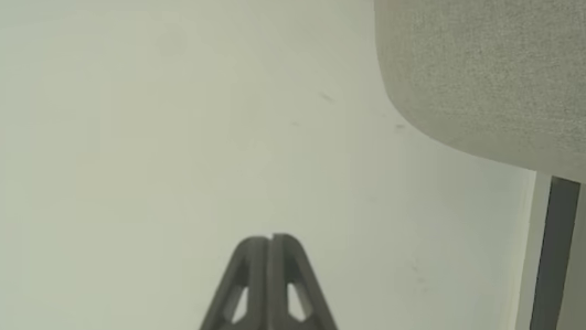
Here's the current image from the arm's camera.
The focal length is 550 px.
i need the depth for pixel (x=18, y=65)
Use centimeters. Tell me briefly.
The depth at pixel (x=18, y=65) is 57.0 cm.
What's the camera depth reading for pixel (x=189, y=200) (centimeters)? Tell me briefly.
The distance from the camera to pixel (x=189, y=200) is 62.8 cm.
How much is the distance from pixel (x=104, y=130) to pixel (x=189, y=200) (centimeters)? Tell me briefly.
The 3D distance between pixel (x=104, y=130) and pixel (x=189, y=200) comes to 12.3 cm.
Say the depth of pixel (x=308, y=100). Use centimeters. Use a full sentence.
Seen from the camera, pixel (x=308, y=100) lies at a depth of 63.5 cm.
